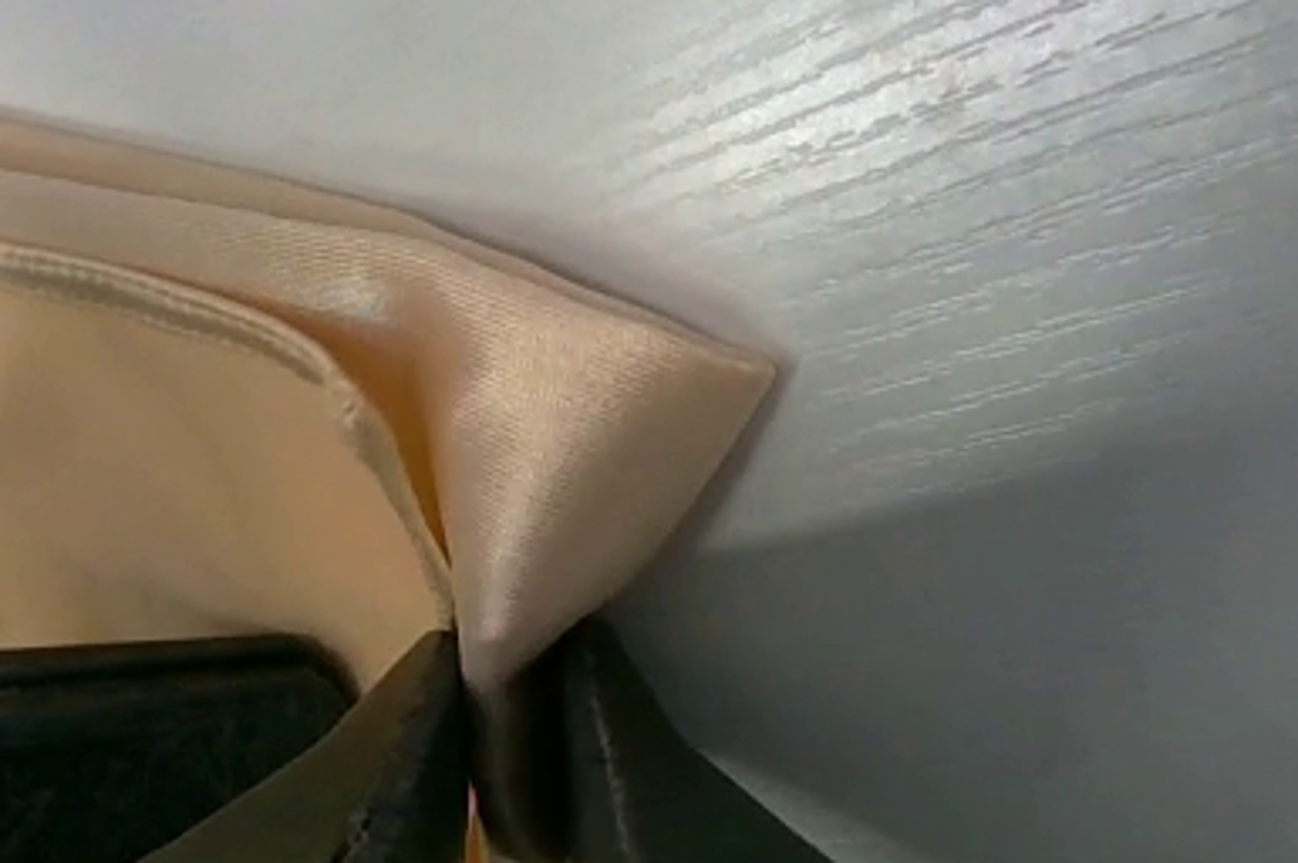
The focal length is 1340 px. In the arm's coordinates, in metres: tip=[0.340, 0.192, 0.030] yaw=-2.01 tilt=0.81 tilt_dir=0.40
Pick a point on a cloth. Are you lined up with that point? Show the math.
Cloth: at (38, 385)
Spot straight below the gripper: (519, 660)
Gap right in the picture ≈ -0.088 m
Gap up in the picture ≈ 0.017 m
Picture right, in the arm's axes = (cos(yaw), sin(yaw)) = (cos(-2.01), sin(-2.01)) = (-0.425, -0.905)
Picture up, in the arm's axes = (-sin(yaw), cos(yaw)) = (0.905, -0.425)
Move = gap right × picture right + gap up × picture up = -0.088 × (-0.425, -0.905) + 0.017 × (0.905, -0.425) = (0.053, 0.072) m
Target = tip + move = (0.340, 0.192) + (0.053, 0.072) = (0.393, 0.264) m
Length of the move = √(0.053² + 0.072²) = 0.089 m
Lined up (within 0.02 m)? 0.089 ≥ 0.02, so no
